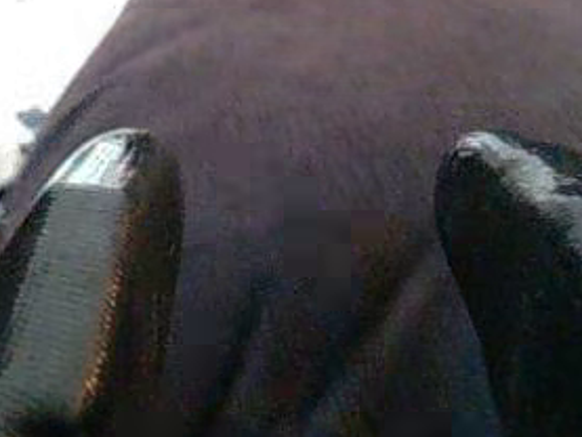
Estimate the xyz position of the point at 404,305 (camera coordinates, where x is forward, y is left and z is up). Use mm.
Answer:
(162, -21, -16)

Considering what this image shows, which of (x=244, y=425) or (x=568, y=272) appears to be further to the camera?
(x=244, y=425)

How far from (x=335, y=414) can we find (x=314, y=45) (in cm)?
8.1

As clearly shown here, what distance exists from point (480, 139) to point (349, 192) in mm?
64

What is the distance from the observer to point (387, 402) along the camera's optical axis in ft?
0.54

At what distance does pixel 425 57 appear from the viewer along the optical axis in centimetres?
18.6

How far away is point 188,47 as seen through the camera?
0.668ft

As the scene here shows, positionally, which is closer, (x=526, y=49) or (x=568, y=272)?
(x=568, y=272)

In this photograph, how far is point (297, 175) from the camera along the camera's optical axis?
16.8cm

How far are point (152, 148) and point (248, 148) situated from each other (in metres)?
0.08

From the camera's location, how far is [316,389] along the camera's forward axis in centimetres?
16.6

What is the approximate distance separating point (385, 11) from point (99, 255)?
149mm

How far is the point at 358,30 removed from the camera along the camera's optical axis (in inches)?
7.72

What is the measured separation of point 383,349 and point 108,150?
0.288 feet

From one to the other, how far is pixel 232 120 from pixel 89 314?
0.12 m

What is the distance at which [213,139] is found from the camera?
0.18m

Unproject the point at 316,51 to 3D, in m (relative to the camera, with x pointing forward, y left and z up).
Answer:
(0.190, -0.006, 0.038)

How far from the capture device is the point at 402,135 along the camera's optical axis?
0.17 metres

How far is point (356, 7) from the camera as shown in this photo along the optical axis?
0.21 m

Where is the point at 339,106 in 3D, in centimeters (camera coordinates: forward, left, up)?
(17.6, -1.0, 2.4)
